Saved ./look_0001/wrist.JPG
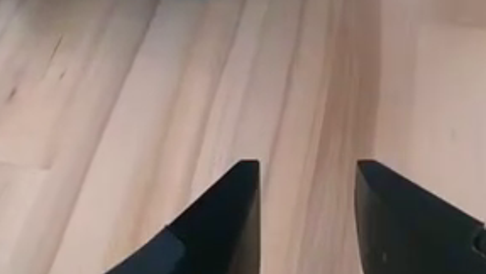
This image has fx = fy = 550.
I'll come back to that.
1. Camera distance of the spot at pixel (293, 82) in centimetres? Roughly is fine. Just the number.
31
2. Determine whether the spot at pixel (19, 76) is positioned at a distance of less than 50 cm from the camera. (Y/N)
Y.
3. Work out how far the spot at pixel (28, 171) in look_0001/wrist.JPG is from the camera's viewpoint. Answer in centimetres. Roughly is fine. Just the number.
30
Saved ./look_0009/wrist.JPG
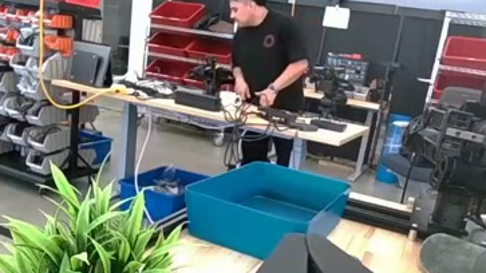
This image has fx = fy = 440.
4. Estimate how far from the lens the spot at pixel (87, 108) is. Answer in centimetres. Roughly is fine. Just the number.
312
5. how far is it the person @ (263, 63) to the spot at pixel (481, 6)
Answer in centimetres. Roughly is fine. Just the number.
306
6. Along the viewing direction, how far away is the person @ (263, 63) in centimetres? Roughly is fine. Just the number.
241
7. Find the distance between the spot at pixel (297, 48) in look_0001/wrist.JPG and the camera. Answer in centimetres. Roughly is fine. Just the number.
32
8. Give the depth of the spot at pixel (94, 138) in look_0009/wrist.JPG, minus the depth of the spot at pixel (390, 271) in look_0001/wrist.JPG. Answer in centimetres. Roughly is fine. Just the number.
328
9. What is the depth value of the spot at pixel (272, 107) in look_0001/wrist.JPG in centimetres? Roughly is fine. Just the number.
30
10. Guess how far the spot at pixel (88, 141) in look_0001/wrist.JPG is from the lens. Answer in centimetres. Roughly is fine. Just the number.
31
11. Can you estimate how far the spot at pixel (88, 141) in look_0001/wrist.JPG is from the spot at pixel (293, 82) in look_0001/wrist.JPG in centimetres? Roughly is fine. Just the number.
12
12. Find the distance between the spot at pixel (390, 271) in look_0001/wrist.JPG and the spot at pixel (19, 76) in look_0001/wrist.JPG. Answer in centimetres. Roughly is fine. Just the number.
30
